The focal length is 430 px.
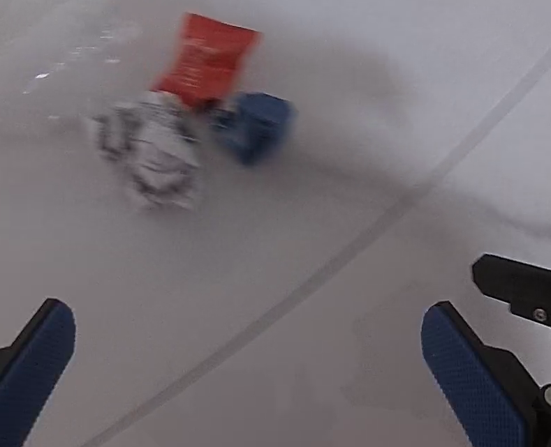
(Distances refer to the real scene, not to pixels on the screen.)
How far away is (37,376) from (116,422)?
0.130 metres

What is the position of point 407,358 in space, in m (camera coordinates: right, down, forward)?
(0.073, 0.075, 0.222)

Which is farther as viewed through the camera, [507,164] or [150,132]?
[507,164]

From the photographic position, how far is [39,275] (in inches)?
8.50

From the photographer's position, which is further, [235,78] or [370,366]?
[235,78]

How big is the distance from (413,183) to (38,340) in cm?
23.3

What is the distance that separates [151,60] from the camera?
0.918 ft

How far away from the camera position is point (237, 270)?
23.1 cm

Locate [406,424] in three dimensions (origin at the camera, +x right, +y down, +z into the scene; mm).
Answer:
(72, 110, 208)

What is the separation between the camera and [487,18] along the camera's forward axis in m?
0.345

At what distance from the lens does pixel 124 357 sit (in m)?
0.207

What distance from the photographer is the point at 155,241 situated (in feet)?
0.761

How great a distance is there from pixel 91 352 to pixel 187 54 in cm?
18.7

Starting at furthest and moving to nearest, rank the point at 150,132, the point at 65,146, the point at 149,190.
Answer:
the point at 65,146
the point at 149,190
the point at 150,132

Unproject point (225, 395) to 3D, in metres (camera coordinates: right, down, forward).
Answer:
(-0.024, 0.088, 0.206)

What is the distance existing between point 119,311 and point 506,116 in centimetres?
30.6

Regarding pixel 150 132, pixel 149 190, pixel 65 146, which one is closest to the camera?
pixel 150 132

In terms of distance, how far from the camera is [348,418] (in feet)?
0.680

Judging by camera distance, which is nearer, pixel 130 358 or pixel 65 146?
pixel 130 358

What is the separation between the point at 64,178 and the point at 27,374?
0.185 meters

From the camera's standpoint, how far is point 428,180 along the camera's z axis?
26.5cm

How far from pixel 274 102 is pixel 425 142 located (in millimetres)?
114

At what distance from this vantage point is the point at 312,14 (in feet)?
1.029
